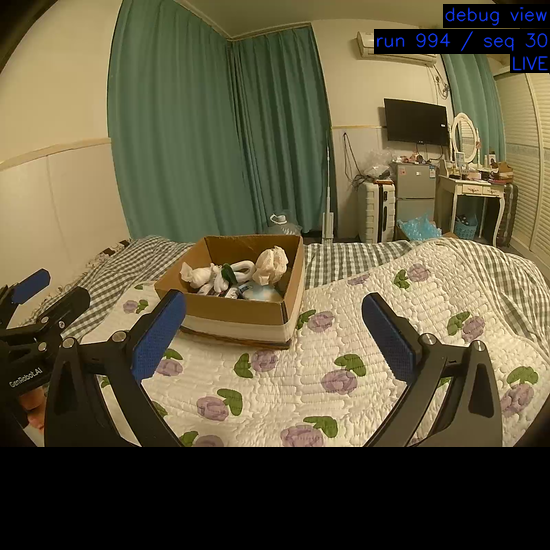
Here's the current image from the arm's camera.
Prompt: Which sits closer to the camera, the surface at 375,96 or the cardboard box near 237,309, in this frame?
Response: The cardboard box near 237,309

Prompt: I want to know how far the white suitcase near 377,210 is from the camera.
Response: 1.60 m

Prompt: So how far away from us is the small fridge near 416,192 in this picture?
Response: 1.48 m

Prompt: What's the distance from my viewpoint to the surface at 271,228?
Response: 1.65 m

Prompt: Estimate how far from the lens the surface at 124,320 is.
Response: 0.35 m

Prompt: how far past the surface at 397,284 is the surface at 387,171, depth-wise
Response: 1.22 m

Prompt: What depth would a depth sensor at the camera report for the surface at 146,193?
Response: 0.97 m

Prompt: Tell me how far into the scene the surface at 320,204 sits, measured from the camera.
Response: 2.19 m

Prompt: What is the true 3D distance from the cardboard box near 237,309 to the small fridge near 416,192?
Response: 1.79 m

